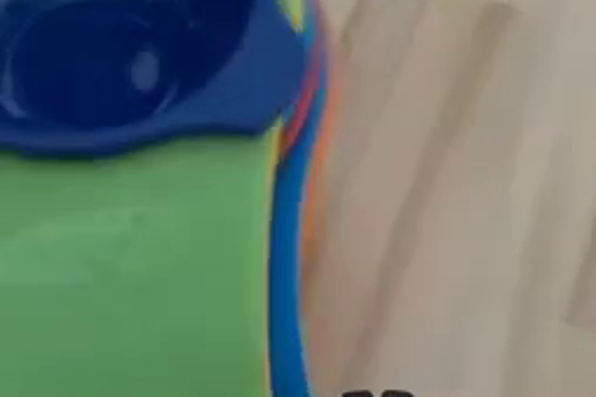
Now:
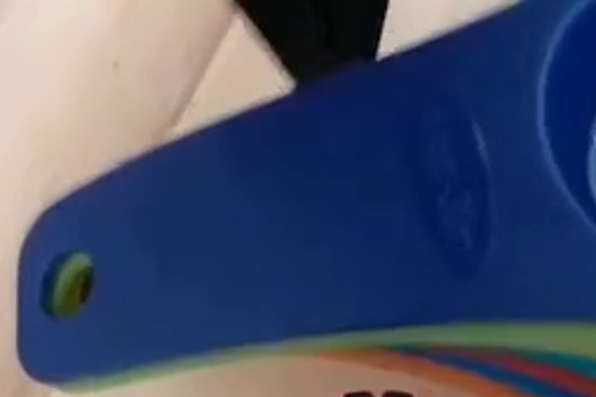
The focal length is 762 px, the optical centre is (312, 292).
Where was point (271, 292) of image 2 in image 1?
moved
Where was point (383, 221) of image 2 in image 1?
moved
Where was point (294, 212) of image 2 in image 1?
moved
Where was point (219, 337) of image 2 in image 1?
moved
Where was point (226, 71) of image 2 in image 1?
out of view
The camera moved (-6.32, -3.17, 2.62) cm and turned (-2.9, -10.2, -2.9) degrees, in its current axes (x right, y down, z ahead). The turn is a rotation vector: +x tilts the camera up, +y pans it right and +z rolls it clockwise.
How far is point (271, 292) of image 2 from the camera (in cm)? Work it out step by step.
Match in image 1: it moved, so can't triangulate
Depth: about 8.5 cm
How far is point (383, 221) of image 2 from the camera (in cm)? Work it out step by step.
Match in image 1: it moved, so can't triangulate
Depth: about 8.3 cm
